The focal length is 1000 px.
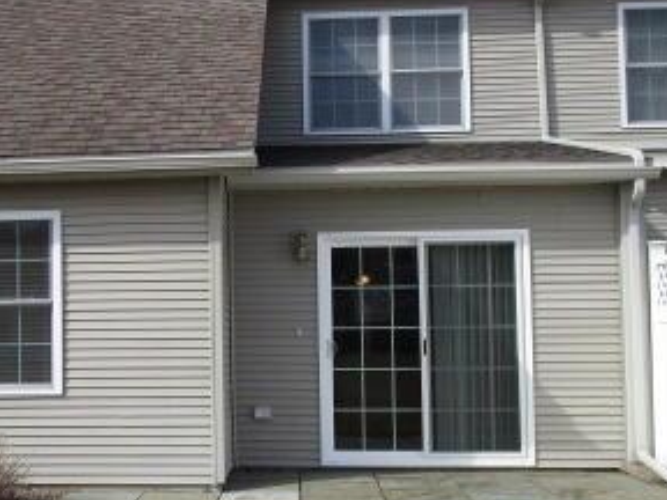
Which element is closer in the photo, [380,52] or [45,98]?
[45,98]

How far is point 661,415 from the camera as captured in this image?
9604 mm

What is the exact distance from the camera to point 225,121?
8.75 meters

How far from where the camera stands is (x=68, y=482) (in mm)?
8629

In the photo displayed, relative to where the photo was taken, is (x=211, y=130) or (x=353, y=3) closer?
(x=211, y=130)

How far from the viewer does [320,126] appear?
1100cm

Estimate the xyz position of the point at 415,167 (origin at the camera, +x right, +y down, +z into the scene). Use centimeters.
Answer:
(75, -77, 952)

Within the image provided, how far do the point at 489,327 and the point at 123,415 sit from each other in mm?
3672

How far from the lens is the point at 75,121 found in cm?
890

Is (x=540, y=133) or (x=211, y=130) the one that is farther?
(x=540, y=133)

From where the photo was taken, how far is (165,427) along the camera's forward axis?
28.5 feet

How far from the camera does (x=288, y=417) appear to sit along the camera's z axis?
981 centimetres

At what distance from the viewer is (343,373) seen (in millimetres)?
9871

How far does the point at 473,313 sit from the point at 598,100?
2.93 metres

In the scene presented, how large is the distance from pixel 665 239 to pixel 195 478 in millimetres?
5336

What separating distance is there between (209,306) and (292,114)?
9.90 ft

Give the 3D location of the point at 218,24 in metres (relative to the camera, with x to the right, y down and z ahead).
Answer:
(-1.22, -2.38, 10.49)

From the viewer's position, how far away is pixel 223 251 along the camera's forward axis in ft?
29.7

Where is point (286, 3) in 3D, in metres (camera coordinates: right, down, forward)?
(-0.55, -2.76, 11.22)

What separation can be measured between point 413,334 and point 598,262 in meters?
1.91

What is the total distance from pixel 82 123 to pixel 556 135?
515cm
